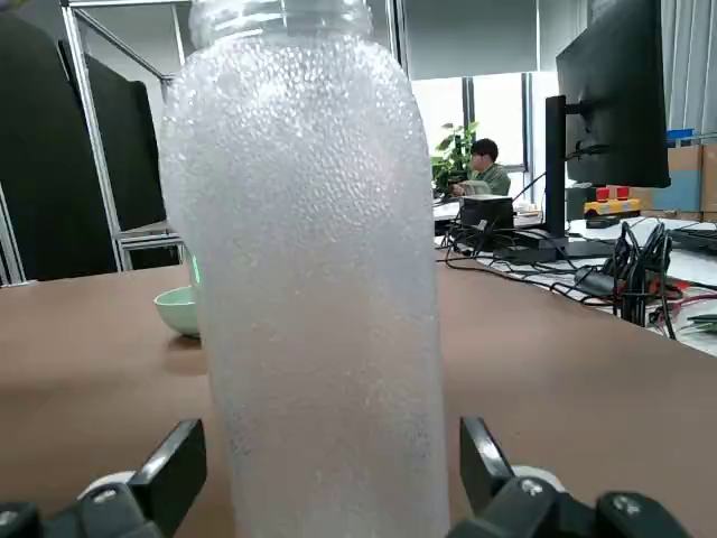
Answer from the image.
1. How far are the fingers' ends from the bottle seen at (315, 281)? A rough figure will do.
6 centimeters
